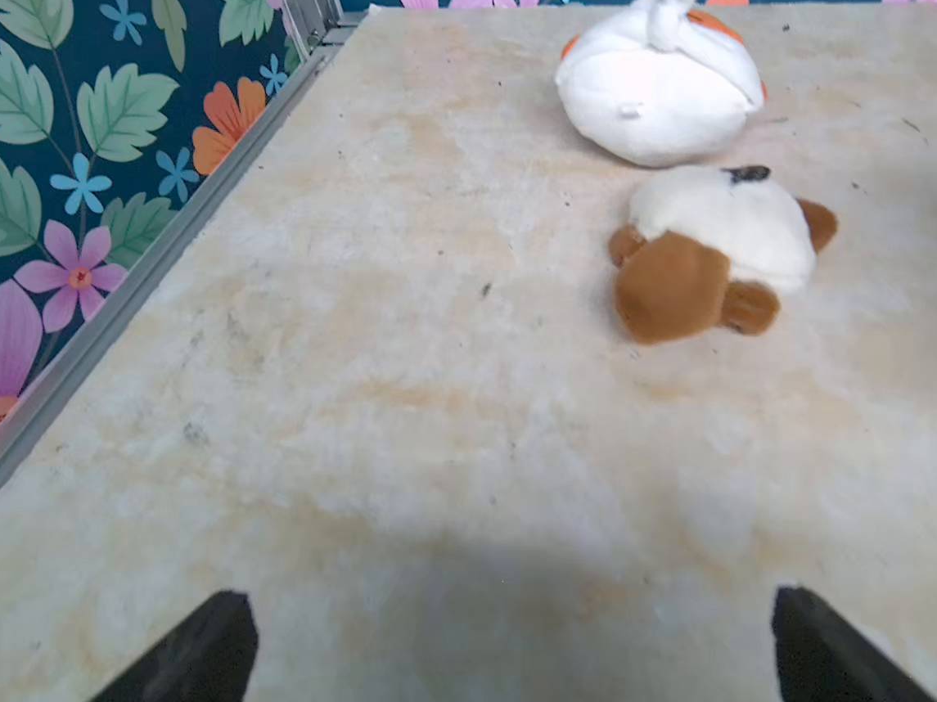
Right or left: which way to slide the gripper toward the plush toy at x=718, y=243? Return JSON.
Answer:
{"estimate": "right"}
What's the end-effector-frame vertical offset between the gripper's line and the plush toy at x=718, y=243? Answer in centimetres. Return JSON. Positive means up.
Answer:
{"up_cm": 1.3}
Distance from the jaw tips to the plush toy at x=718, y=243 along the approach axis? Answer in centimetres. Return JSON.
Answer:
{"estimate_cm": 13.7}
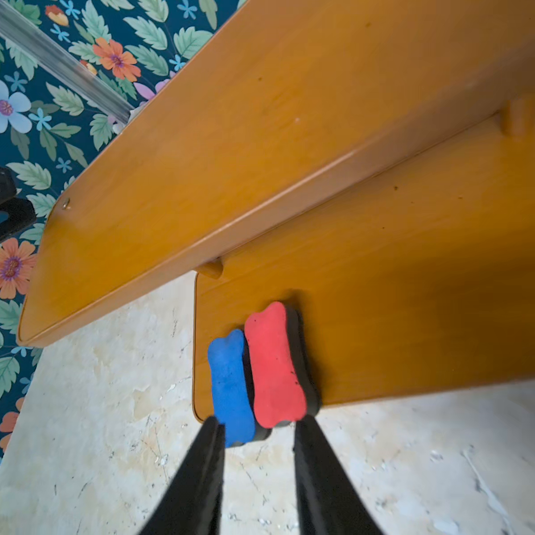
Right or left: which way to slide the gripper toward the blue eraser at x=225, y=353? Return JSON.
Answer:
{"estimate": "left"}
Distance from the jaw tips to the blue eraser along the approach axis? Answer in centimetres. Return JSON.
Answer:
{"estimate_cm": 10.6}
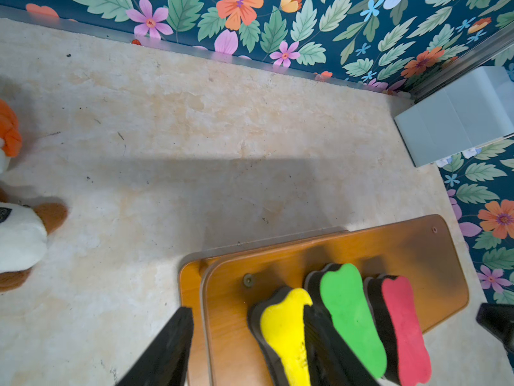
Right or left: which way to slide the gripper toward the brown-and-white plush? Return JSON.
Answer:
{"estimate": "left"}
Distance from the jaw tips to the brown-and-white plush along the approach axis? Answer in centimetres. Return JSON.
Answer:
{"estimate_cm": 8.6}
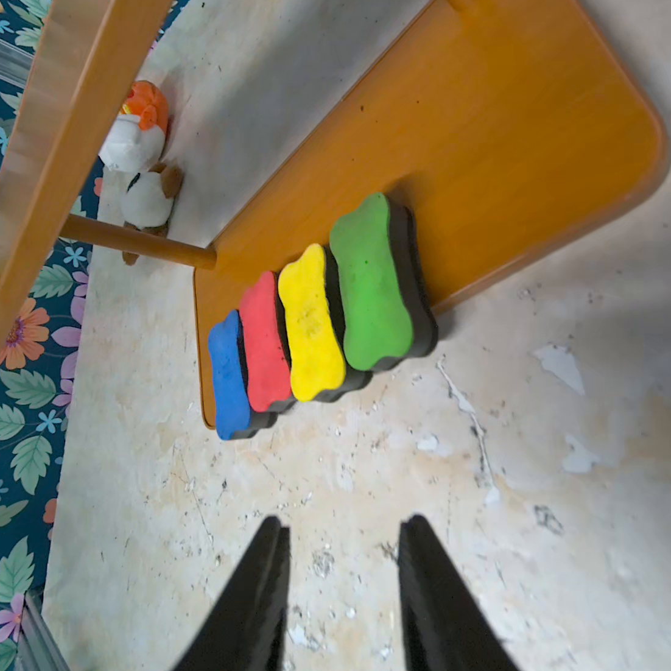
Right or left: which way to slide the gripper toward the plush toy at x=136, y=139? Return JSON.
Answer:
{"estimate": "left"}
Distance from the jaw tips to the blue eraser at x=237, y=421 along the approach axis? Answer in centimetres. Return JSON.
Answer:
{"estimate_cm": 11.7}
